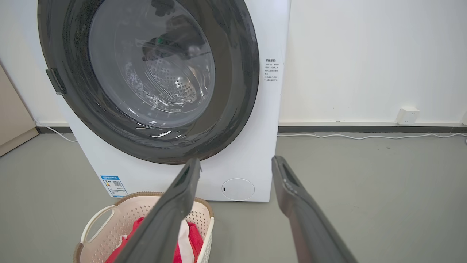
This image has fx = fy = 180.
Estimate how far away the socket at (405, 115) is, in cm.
99.4
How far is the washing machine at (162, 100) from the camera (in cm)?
49.2
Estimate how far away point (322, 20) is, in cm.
81.3
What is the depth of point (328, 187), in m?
0.736
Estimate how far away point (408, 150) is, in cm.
92.6
